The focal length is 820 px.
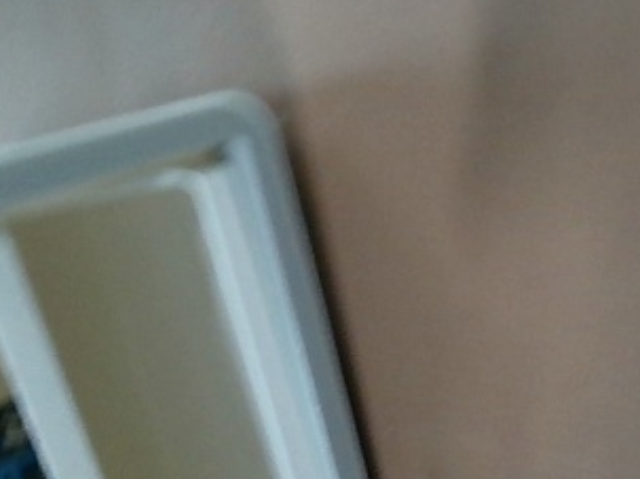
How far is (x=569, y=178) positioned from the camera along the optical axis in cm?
17.4

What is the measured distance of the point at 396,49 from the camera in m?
0.210

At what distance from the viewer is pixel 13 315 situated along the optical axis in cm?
20.5

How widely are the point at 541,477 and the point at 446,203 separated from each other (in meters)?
0.076

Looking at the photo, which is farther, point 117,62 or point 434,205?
point 117,62

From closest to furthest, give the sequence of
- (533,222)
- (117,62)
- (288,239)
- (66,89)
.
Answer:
(533,222) → (288,239) → (117,62) → (66,89)

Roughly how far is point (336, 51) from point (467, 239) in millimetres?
65

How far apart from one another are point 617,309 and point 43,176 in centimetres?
14.2

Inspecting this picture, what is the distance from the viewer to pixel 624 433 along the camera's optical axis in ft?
0.587

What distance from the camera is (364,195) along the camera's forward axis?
0.237 m

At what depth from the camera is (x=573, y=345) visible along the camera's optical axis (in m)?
0.185

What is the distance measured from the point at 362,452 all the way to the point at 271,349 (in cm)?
5.4

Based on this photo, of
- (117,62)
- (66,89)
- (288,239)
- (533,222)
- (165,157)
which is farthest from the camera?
(66,89)

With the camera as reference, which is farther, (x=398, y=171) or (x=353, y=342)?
(x=353, y=342)

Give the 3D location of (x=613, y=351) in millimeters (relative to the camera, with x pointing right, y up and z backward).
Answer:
(65, -25, -176)

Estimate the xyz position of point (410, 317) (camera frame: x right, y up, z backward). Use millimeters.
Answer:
(26, -23, -234)

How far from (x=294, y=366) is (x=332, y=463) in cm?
3.5

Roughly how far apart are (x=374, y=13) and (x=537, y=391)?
0.338 ft

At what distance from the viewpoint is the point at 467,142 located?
19.7cm

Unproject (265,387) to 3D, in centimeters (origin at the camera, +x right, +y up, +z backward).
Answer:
(-1.7, -4.7, -25.9)

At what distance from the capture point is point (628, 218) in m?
0.164

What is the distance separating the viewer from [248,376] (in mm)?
263

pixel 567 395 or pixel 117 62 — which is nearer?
pixel 567 395
